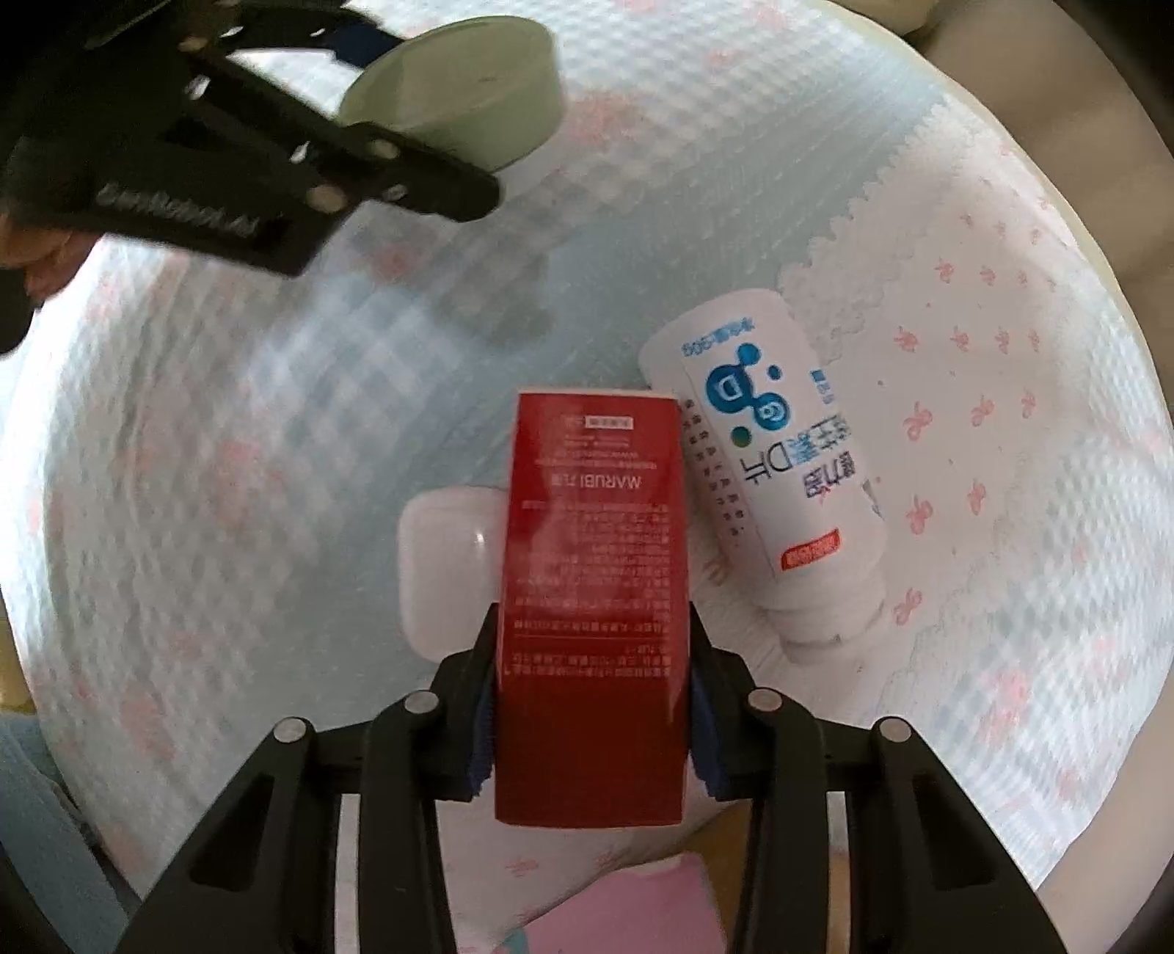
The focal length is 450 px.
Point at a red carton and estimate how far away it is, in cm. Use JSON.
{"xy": [593, 637], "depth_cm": 8.8}
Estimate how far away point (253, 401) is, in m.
0.14
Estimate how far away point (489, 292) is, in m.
0.14
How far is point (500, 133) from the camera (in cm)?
8.4
